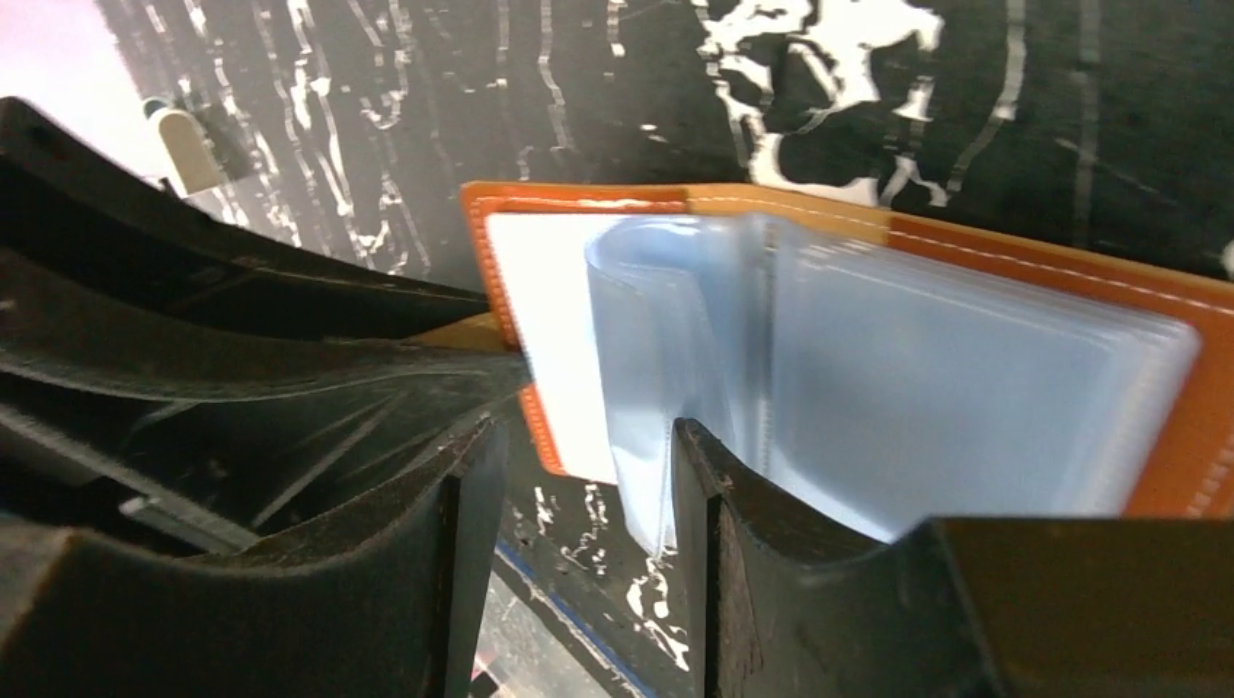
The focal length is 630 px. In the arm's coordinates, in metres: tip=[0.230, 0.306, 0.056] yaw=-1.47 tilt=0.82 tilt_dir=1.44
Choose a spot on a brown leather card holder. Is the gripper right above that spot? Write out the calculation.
Brown leather card holder: pixel (1019, 262)
Going straight down, the gripper lands at: (633, 396)
Offset right in the image ~ 0.063 m
Offset up in the image ~ 0.059 m
Image right, in the arm's axes = (cos(yaw), sin(yaw)) = (cos(-1.47), sin(-1.47)) = (0.101, -0.995)
Image up, in the arm's axes = (-sin(yaw), cos(yaw)) = (0.995, 0.101)
Move = offset right * image right + offset up * image up = 0.063 * (0.101, -0.995) + 0.059 * (0.995, 0.101) = (0.065, -0.057) m
Goal = tip + move = (0.230, 0.306) + (0.065, -0.057) = (0.295, 0.249) m
Distance to move = sqrt(0.065**2 + (-0.057)**2) = 0.086 m
Lined up (within 0.02 m)? 0.086 >= 0.02, so no
